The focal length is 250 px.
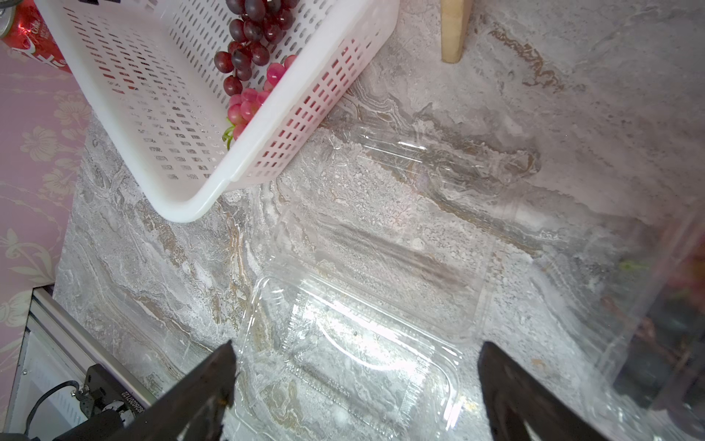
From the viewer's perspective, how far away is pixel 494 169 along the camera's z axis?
20.1 centimetres

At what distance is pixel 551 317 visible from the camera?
0.186 meters

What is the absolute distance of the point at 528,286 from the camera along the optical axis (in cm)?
19.1

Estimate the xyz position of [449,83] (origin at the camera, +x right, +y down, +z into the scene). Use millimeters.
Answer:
(84, -106, 214)

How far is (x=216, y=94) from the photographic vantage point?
29.7 cm

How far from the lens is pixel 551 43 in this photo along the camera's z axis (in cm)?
18.9

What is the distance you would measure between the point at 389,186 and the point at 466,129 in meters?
0.078

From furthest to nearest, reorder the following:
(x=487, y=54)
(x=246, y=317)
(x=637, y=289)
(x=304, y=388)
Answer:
(x=246, y=317)
(x=304, y=388)
(x=487, y=54)
(x=637, y=289)

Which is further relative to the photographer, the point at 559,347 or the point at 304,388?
the point at 304,388

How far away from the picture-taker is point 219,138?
0.880 feet

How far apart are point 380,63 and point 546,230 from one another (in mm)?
194

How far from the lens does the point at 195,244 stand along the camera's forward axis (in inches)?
12.28

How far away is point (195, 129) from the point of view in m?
0.253

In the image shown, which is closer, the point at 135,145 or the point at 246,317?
the point at 135,145

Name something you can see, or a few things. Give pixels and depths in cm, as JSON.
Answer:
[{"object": "open container", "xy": [343, 363], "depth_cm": 24.2}]

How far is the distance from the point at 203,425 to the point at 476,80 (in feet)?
0.854

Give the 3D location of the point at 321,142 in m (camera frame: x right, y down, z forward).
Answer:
(-0.031, -0.071, 0.254)

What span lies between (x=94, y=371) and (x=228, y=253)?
0.987ft
